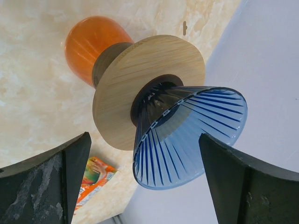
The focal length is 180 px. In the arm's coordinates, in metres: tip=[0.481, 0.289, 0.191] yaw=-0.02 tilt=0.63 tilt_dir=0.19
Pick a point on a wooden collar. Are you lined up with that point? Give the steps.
Wooden collar: at (135, 70)
Spot straight below the gripper: (129, 120)
Gap right in the picture: about 0.009 m
Gap up in the picture: about 0.047 m
Picture right, in the arm's axes = (cos(yaw), sin(yaw)) = (cos(-0.02), sin(-0.02)) = (1.000, -0.020)
Picture up, in the arm's axes = (-sin(yaw), cos(yaw)) = (0.020, 1.000)
Move = gap right * picture right + gap up * picture up = 0.009 * (1.000, -0.020) + 0.047 * (0.020, 1.000) = (0.010, 0.047) m
Target = tip + move = (0.481, 0.289) + (0.010, 0.047) = (0.491, 0.336) m
Distance to move = sqrt(0.010^2 + 0.047^2) = 0.048 m
Lined up (within 0.02 m)? 0.048 >= 0.02, so no
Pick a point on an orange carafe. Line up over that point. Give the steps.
Orange carafe: at (89, 44)
Spot straight below the gripper: (129, 120)
Gap right in the picture: about 0.009 m (measured in the arm's xy plane; from this camera angle, the point appears left of the landing spot)
Gap up in the picture: about 0.034 m
Picture right, in the arm's axes = (cos(yaw), sin(yaw)) = (cos(-0.02), sin(-0.02)) = (1.000, -0.020)
Picture up, in the arm's axes = (-sin(yaw), cos(yaw)) = (0.020, 1.000)
Move = gap right * picture right + gap up * picture up = 0.009 * (1.000, -0.020) + 0.034 * (0.020, 1.000) = (0.010, 0.034) m
Target = tip + move = (0.481, 0.289) + (0.010, 0.034) = (0.491, 0.323) m
Distance to move = sqrt(0.010^2 + 0.034^2) = 0.035 m
Lined up before moving (within 0.02 m)? 0.035 >= 0.02, so no
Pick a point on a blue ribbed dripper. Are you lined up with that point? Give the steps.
Blue ribbed dripper: at (192, 130)
Spot straight below the gripper: (129, 120)
Gap right in the picture: about 0.045 m
Gap up in the picture: about -0.010 m
Picture right, in the arm's axes = (cos(yaw), sin(yaw)) = (cos(-0.02), sin(-0.02)) = (1.000, -0.020)
Picture up, in the arm's axes = (-sin(yaw), cos(yaw)) = (0.020, 1.000)
Move = gap right * picture right + gap up * picture up = 0.045 * (1.000, -0.020) + (-0.010) * (0.020, 1.000) = (0.045, -0.011) m
Target = tip + move = (0.481, 0.289) + (0.045, -0.011) = (0.526, 0.278) m
Distance to move = sqrt(0.045^2 + (-0.011)^2) = 0.046 m
Lined up (within 0.02 m)? 0.046 >= 0.02, so no
